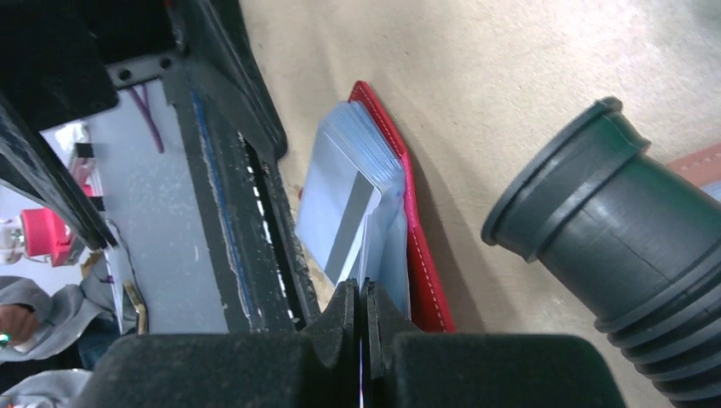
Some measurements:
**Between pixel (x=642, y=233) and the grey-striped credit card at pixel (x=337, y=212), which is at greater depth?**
the grey-striped credit card at pixel (x=337, y=212)

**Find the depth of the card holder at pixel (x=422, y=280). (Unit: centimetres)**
around 15.2 cm

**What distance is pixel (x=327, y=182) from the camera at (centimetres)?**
around 19.5 cm

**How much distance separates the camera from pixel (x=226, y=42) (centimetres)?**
around 14.6 cm

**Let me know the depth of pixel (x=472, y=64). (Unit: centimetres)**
around 17.4 cm

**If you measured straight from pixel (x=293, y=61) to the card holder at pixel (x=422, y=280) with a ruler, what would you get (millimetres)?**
around 194 mm

